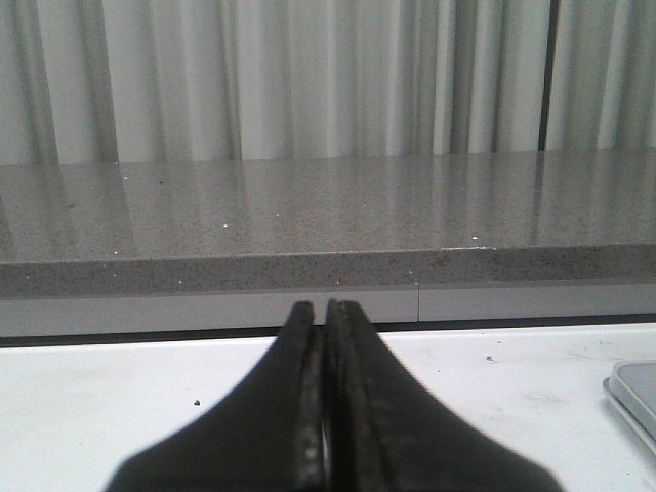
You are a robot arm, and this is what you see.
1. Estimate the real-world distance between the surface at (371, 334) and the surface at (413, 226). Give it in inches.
20.4 inches
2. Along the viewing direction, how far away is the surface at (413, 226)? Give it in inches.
24.1 inches
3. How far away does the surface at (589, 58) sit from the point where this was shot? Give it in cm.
110.2 centimetres
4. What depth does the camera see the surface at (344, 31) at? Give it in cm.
106.4 centimetres
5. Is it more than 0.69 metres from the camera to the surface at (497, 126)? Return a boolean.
true
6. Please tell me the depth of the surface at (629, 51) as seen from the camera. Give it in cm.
109.8 centimetres
